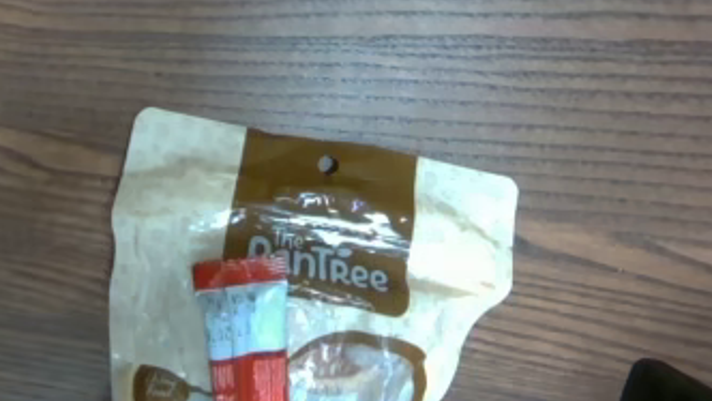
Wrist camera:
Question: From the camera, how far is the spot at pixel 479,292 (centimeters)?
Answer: It's about 27.8 cm away.

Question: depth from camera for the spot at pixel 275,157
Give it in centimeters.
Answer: Around 26.8 cm.

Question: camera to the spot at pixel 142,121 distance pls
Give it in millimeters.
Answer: Looks like 261 mm.

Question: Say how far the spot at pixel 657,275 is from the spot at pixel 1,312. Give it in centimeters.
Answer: Somewhere around 26.8 cm.

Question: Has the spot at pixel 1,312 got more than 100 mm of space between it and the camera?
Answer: Yes

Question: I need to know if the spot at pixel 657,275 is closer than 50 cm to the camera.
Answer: Yes

